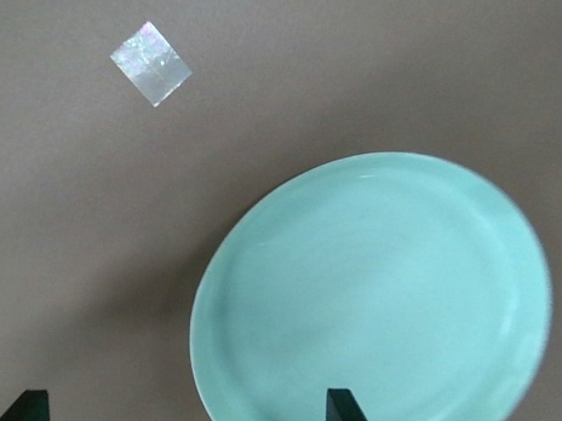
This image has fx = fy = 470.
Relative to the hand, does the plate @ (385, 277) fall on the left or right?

Right, that's it.

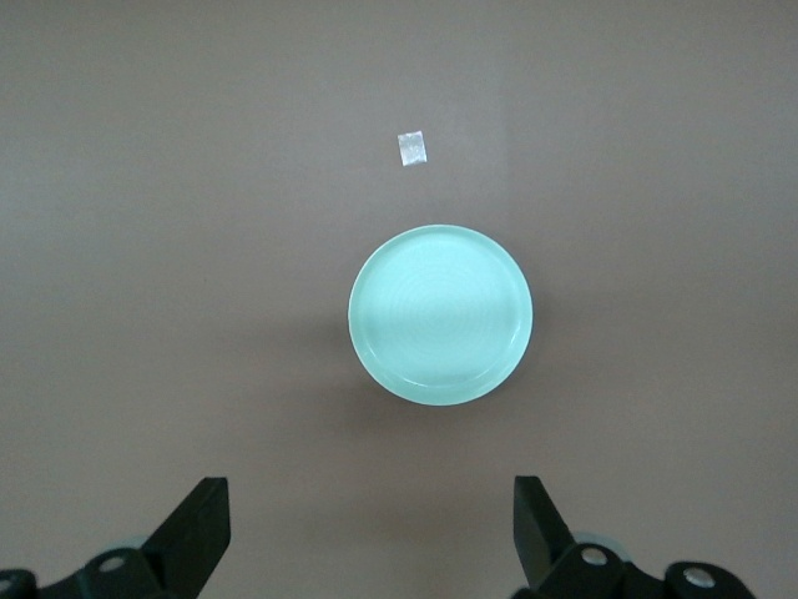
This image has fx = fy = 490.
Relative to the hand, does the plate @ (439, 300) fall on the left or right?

Right, that's it.

